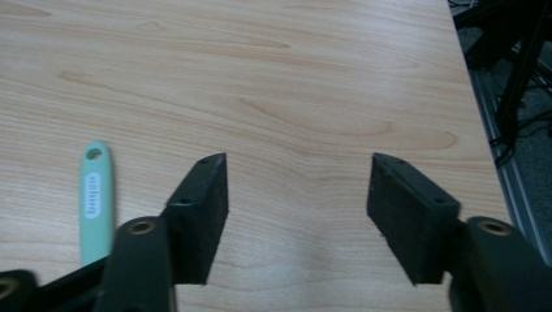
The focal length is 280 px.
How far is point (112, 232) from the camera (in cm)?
13.3
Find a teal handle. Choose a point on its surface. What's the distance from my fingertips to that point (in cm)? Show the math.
Where the fingertips would meet: at (297, 177), depth ≈ 11.2 cm
Teal handle: at (96, 167), depth ≈ 14.5 cm
Ahead = object depth - fingertip depth = 14.5 - 11.2 = 3.3 cm
Right of the fingertips ≈ -10.1 cm
Down from the fingertips ≈ -0.3 cm
Straight-line distance = √(ahead² + right² + down²) = √(3.3² + (-10.1)² + (-0.3)²) = 10.6 cm
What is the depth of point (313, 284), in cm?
13.3
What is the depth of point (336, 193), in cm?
15.6
